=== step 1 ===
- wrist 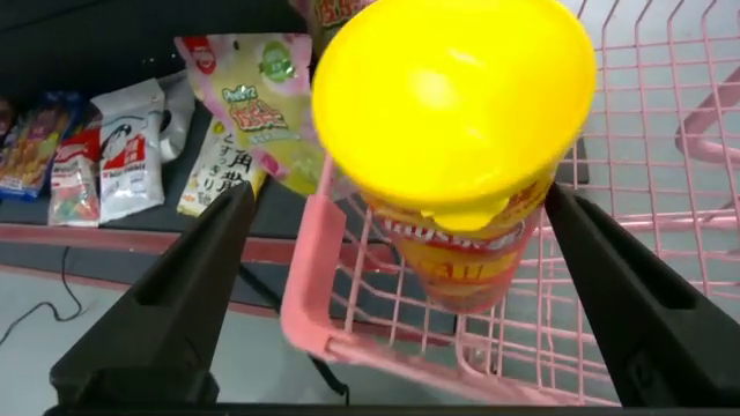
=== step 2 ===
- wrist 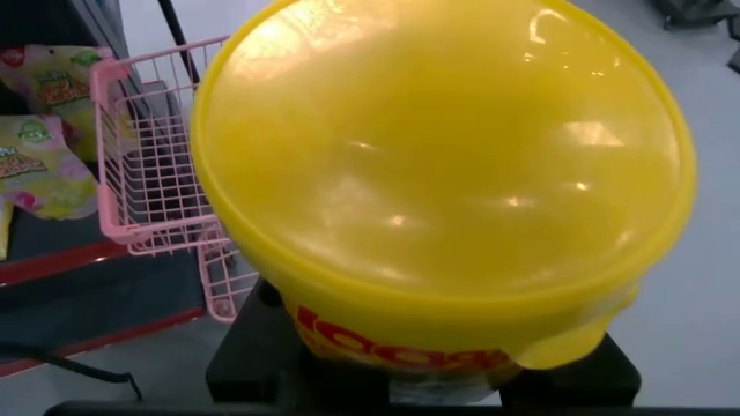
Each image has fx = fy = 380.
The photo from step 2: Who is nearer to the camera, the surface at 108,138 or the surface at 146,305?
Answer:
The surface at 108,138
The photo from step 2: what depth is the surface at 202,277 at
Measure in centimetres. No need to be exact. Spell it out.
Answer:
One hundred eight centimetres
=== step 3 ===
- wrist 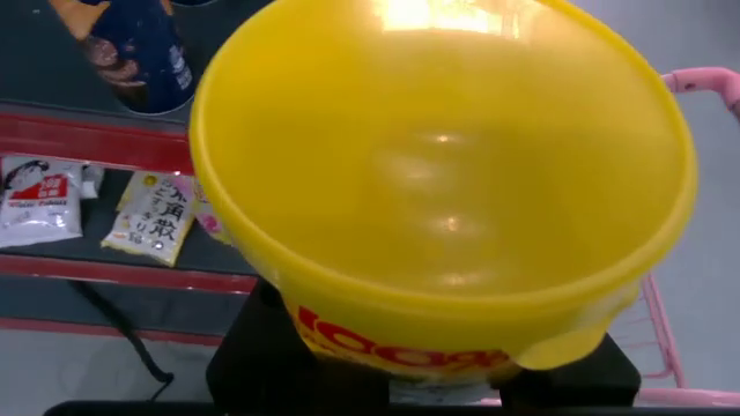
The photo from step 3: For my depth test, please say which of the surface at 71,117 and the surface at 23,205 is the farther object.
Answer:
The surface at 23,205
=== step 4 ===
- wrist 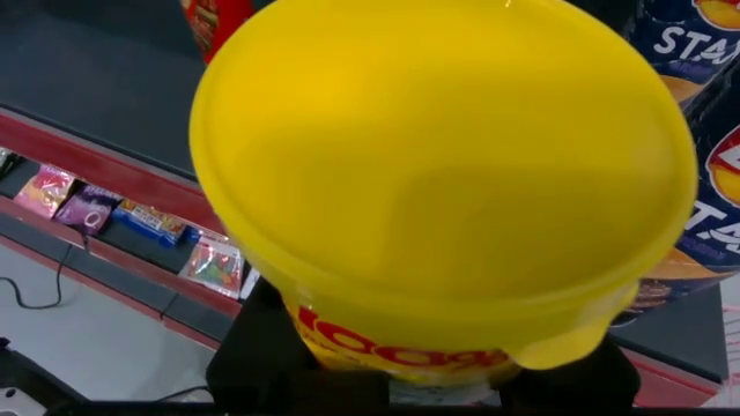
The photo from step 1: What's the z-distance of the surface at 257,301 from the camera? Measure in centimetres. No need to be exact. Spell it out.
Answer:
Ninety-eight centimetres
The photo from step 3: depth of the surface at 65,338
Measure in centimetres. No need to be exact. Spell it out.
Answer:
One hundred six centimetres
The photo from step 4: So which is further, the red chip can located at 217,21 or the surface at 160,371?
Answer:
The surface at 160,371
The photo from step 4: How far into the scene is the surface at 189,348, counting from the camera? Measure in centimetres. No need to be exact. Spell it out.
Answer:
One hundred fourteen centimetres
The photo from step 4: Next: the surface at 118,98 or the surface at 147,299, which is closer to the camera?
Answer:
The surface at 118,98
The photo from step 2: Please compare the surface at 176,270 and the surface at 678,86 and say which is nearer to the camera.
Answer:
The surface at 176,270
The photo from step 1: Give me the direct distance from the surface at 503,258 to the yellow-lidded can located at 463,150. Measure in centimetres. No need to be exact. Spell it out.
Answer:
Eight centimetres
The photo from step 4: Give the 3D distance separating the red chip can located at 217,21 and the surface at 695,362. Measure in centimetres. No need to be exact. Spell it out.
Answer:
Forty-seven centimetres
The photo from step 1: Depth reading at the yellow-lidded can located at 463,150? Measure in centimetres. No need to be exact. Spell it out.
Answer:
Nine centimetres
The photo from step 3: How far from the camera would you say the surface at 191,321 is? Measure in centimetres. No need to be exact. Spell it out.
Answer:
One hundred four centimetres
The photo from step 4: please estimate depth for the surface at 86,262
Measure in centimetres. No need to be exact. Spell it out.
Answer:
One hundred eighteen centimetres
